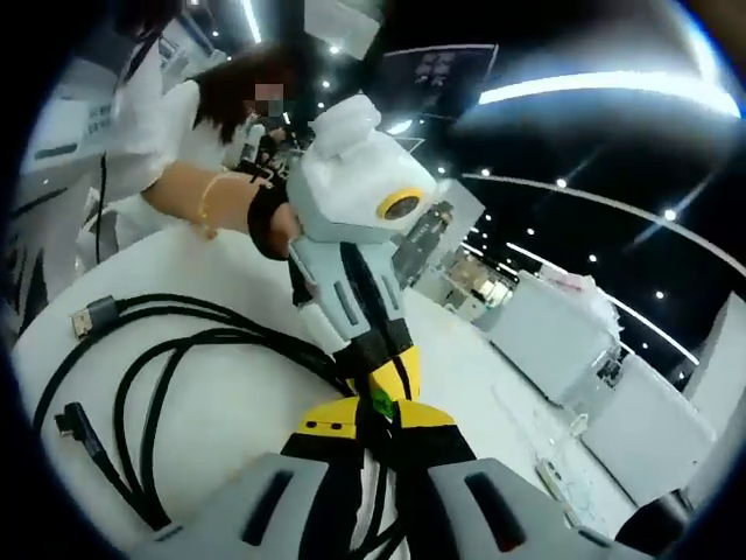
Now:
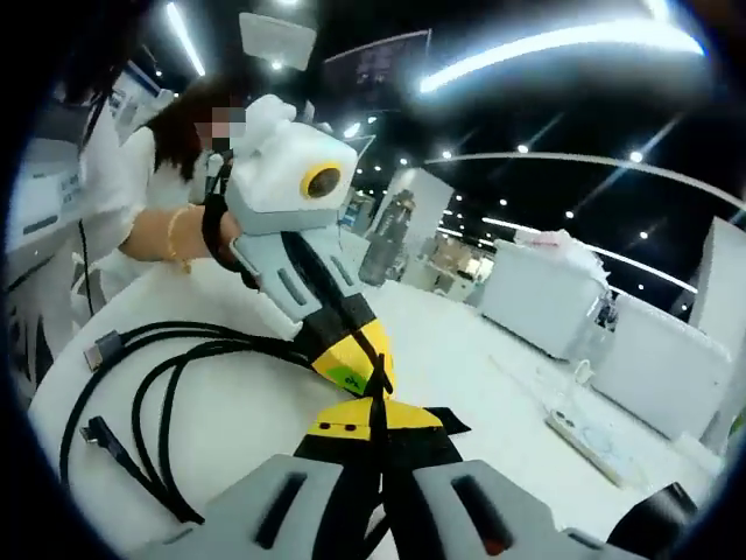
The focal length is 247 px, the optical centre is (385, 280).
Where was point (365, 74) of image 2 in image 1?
[424, 76]
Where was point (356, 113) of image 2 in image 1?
[406, 113]
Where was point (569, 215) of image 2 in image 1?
[592, 258]
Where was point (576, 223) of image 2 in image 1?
[598, 269]
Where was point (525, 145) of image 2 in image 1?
[563, 179]
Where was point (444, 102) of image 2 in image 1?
[498, 119]
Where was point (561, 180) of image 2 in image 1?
[592, 222]
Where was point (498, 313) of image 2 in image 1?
[506, 343]
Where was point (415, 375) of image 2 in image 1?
[423, 399]
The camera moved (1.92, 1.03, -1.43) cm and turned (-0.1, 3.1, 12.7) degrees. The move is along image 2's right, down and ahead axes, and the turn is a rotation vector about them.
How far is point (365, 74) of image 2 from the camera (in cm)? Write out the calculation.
Same point in image 1: (424, 76)
Lens distortion: too large to triangulate
Depth ≈ 70.1 cm
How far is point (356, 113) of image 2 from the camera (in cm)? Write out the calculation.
Same point in image 1: (406, 113)
Lens distortion: too large to triangulate
Depth ≈ 80.3 cm
